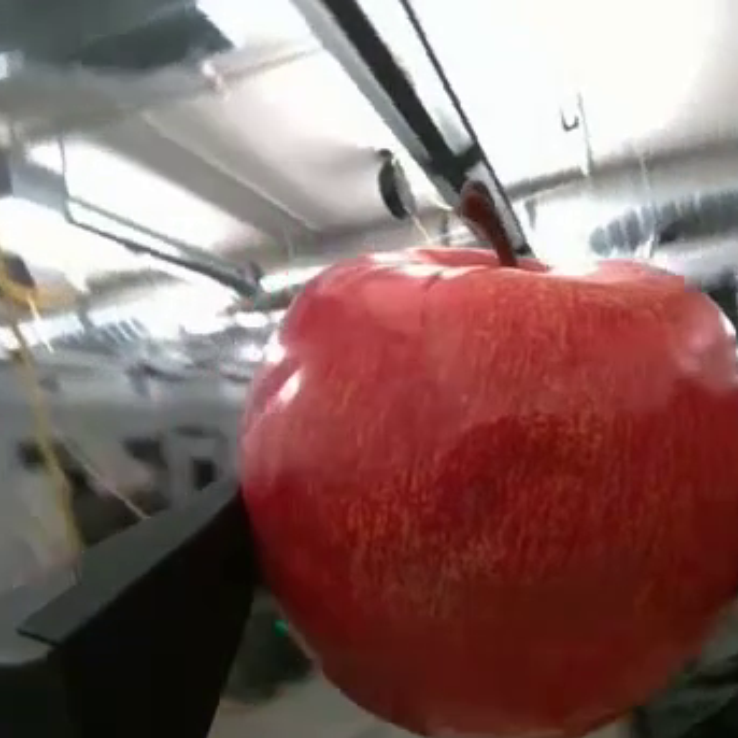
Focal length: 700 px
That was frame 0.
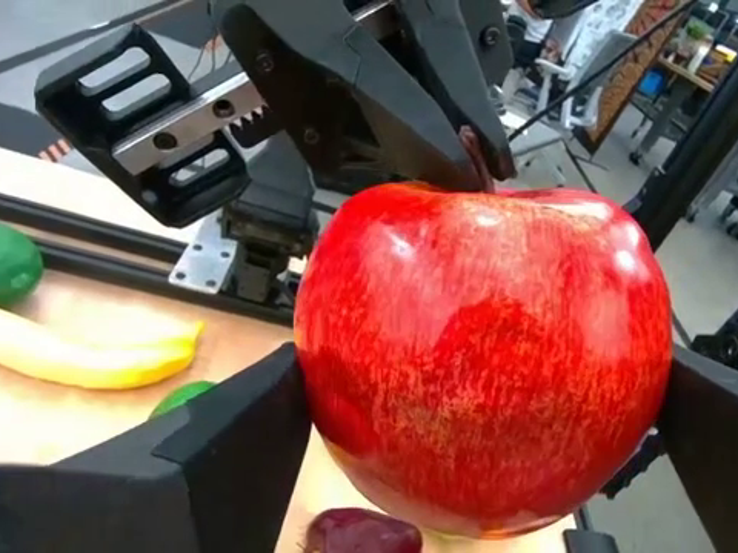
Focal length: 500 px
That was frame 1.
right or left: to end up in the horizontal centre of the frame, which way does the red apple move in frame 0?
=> Left
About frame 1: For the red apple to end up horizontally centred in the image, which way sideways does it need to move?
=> Left
